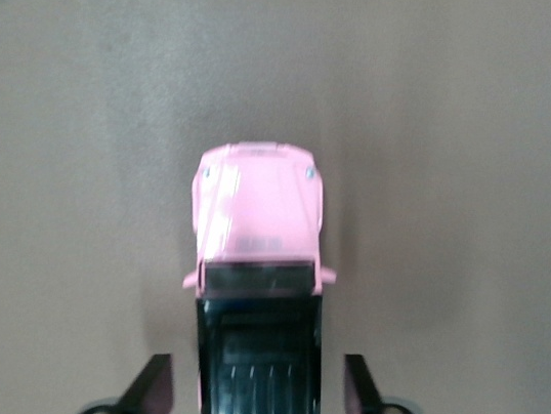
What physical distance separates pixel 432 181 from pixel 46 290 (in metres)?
0.177

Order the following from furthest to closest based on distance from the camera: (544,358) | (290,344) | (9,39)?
(544,358) → (9,39) → (290,344)

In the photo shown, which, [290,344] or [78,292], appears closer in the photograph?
[290,344]

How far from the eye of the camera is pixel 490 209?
7.05 inches

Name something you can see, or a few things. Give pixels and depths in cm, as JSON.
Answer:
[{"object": "jeep", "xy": [259, 220], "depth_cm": 14.2}]

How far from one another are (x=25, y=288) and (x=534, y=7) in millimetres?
251

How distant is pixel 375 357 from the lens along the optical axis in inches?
7.25

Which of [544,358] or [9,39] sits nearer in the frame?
[9,39]

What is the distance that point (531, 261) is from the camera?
0.183 metres

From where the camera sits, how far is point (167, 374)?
0.487ft

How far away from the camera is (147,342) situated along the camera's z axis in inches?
7.01

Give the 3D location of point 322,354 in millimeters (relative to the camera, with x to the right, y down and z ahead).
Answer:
(22, 69, 183)

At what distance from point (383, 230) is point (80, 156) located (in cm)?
13.4

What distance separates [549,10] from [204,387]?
0.683ft

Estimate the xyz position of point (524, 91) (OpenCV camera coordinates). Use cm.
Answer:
(11.0, -5.1, 17.4)

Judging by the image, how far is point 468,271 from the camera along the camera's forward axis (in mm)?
182

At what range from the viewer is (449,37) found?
169 millimetres

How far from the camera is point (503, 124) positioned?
0.574ft
